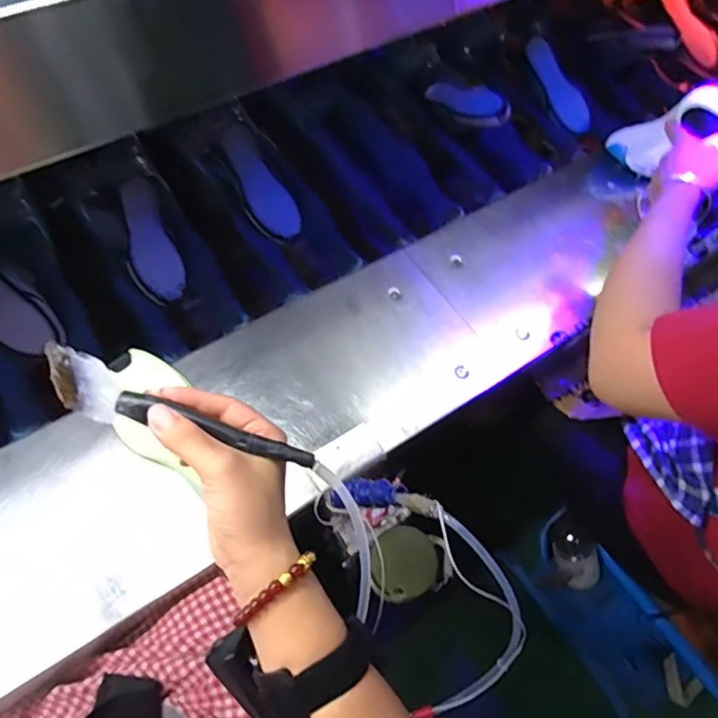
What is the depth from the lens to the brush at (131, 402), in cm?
32.5
